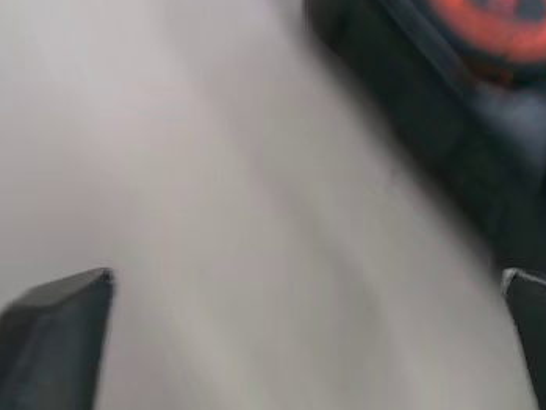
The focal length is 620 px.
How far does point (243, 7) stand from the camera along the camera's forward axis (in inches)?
7.00

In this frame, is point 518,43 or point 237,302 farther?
point 518,43

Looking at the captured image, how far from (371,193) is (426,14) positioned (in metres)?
0.048

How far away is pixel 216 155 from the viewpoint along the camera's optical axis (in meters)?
0.153

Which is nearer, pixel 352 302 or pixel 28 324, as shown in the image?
pixel 28 324

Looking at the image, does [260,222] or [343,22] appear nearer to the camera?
[260,222]

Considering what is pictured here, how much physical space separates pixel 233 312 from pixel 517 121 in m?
0.083

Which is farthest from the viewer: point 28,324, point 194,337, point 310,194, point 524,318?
point 310,194

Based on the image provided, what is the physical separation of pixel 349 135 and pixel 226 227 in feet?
0.147

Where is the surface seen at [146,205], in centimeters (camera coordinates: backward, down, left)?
(-14.1, 0.0, 2.9)

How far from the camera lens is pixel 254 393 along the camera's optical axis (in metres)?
0.125

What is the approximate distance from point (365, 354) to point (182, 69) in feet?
0.280

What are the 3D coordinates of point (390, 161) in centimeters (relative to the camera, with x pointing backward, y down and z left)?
(-16.5, -1.1, -3.1)

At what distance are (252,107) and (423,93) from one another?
44 millimetres

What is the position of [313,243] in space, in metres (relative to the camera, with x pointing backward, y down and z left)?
(-0.147, 0.009, -0.010)

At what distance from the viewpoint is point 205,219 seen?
14.3 centimetres

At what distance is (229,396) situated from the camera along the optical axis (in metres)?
0.123

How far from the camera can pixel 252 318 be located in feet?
0.439

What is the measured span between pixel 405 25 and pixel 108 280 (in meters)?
0.104

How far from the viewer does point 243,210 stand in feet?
0.482

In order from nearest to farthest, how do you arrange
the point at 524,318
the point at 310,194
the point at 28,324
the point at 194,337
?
the point at 28,324 < the point at 524,318 < the point at 194,337 < the point at 310,194

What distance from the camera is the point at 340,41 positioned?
17.5cm

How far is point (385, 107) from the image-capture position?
170 mm
